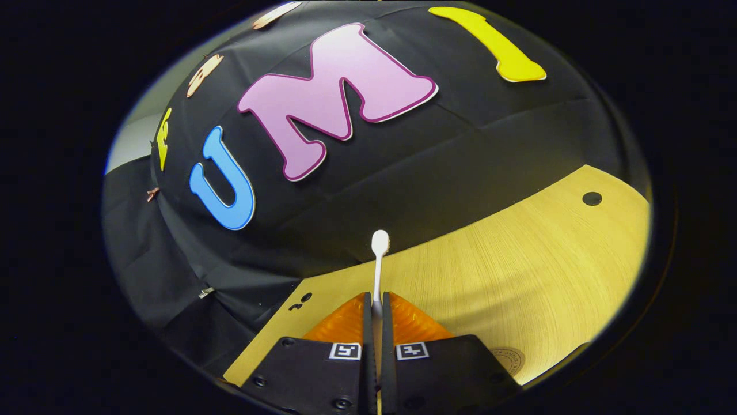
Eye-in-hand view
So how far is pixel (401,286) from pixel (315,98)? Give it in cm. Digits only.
46.0
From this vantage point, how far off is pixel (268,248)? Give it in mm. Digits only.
534
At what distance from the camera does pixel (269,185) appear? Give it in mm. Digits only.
386
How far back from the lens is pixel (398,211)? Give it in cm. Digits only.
39.5
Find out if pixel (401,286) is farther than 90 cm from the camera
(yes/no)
No
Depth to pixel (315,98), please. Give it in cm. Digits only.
27.3
